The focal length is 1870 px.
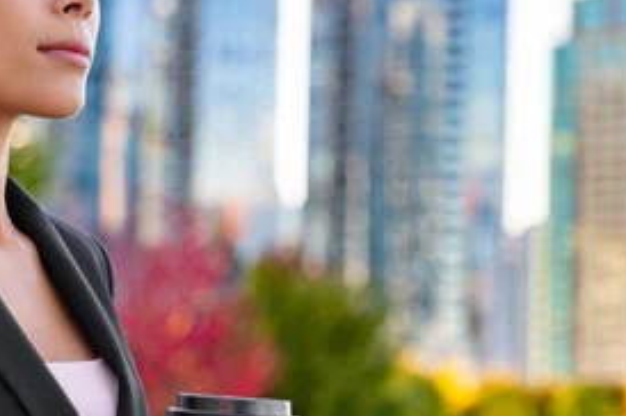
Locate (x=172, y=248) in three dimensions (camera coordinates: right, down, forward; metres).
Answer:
(-1.32, 0.37, 17.47)

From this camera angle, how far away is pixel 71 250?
5.79 ft

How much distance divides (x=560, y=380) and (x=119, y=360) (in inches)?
1311

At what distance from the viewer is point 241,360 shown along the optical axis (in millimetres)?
16952

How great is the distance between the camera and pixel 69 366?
1534 mm

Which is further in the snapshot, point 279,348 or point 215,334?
point 279,348

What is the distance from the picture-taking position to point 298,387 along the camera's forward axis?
19803 millimetres

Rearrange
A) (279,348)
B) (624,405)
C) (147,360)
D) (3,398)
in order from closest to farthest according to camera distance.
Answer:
(3,398)
(147,360)
(279,348)
(624,405)

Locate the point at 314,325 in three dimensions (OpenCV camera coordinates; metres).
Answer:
(0.01, 1.26, 19.95)

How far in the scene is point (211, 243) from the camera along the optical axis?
18.2m

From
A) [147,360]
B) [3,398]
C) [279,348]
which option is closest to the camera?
[3,398]

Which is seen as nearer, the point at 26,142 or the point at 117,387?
the point at 117,387

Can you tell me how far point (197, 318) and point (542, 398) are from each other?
1459cm

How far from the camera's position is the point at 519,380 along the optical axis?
3140 cm

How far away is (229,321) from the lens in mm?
16933

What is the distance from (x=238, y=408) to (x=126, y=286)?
16.4 metres

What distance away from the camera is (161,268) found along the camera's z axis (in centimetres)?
1719

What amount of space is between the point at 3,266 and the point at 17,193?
14 cm

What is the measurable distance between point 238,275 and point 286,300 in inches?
31.9

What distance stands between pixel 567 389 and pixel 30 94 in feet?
102

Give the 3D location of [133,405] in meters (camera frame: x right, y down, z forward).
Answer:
(-0.15, 0.17, 1.55)

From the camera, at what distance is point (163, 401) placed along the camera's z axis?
15.0m

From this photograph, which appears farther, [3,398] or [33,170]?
[33,170]
